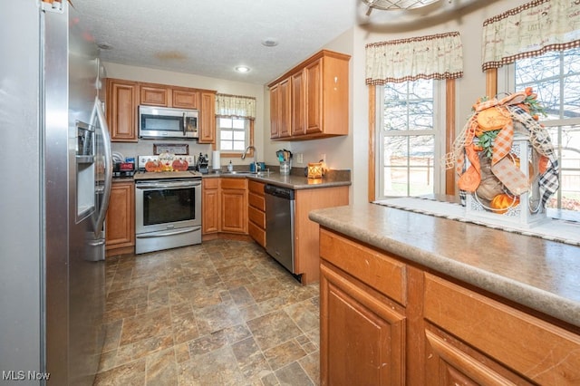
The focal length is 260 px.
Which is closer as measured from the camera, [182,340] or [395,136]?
[182,340]

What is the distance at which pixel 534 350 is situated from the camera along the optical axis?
48 centimetres

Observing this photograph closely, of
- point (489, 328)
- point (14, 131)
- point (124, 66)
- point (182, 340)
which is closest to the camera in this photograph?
point (489, 328)

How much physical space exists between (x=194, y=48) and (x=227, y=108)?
1.20 m

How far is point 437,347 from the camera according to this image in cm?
67

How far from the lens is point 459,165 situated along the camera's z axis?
100 centimetres

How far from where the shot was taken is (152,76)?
376 cm

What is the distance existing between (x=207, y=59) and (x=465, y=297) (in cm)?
377

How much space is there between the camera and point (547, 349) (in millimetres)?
465

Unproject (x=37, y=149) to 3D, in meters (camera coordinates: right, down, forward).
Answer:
(-0.81, -0.14, 0.84)

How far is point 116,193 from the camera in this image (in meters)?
3.10

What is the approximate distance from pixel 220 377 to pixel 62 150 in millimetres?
1312

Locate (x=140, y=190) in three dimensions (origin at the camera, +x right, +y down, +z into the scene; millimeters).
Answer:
(-1780, -27, 3121)

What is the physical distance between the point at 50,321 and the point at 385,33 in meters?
3.10

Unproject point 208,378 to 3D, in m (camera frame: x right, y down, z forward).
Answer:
(-0.43, 0.99, 1.40)

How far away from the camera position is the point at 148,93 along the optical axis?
11.7 feet

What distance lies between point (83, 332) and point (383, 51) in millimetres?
2989

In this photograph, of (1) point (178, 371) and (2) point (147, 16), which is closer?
(1) point (178, 371)

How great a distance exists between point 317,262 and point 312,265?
0.07 m

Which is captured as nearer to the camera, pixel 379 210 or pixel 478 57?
pixel 379 210

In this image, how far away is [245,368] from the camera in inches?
57.9

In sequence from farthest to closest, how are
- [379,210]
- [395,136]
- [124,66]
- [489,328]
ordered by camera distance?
[124,66] > [395,136] > [379,210] > [489,328]

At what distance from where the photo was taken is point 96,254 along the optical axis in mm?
1350
